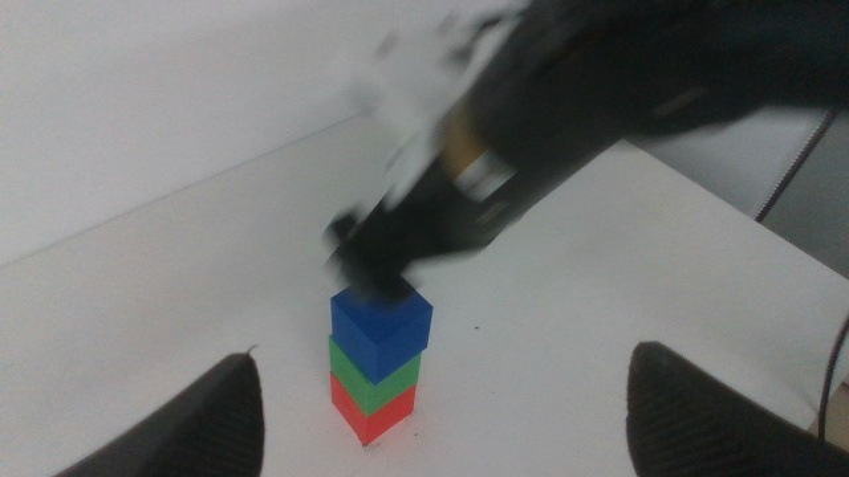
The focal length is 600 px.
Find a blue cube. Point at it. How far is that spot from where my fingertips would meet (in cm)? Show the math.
Where the fingertips would meet: pixel (449, 385), depth: about 11.9 cm
Blue cube: pixel (381, 330), depth: about 39.6 cm
Ahead = object depth - fingertip depth = 39.6 - 11.9 = 27.7 cm
Right of the fingertips: about -3.7 cm
Down from the fingertips: about 3.0 cm
Distance = sqrt(ahead^2 + right^2 + down^2) = sqrt(27.7^2 + (-3.7)^2 + 3.0^2) = 28.1 cm
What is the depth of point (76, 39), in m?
0.520
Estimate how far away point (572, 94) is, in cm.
18.6
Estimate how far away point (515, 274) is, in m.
0.622
